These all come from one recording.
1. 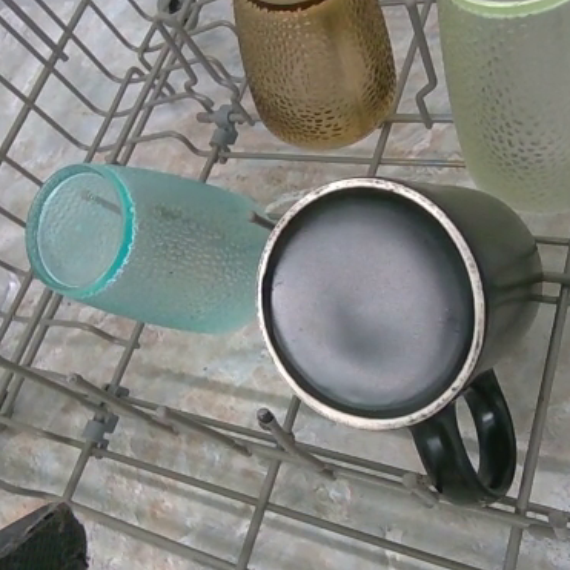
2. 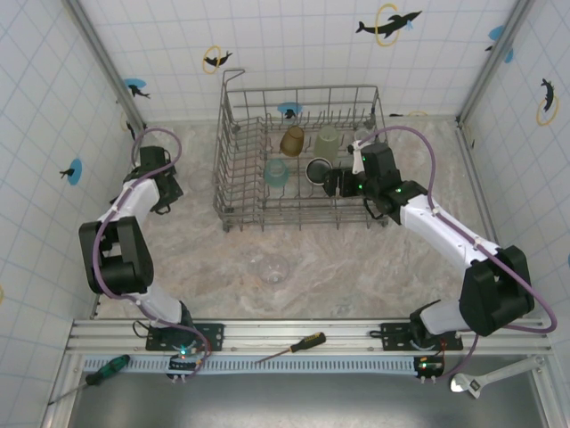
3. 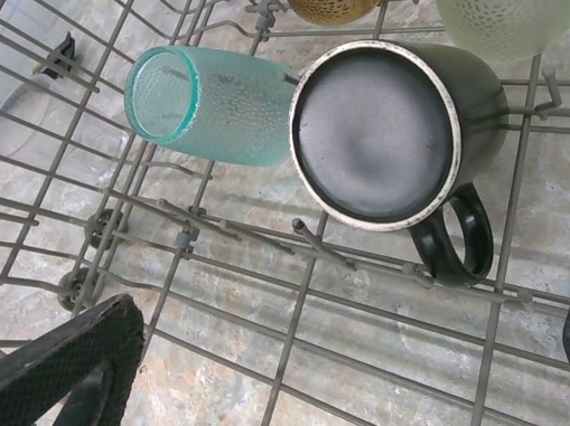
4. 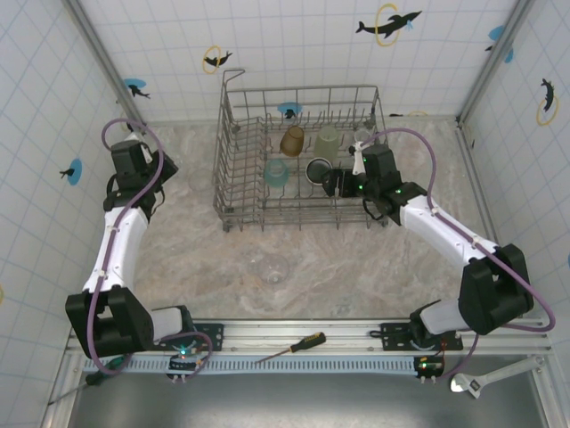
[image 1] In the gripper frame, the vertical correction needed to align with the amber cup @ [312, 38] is 7 cm up.
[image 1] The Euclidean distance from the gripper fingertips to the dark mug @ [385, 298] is 10 cm.
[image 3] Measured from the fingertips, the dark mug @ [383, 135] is 9 cm away.
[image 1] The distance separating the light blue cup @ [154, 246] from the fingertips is 18 cm.
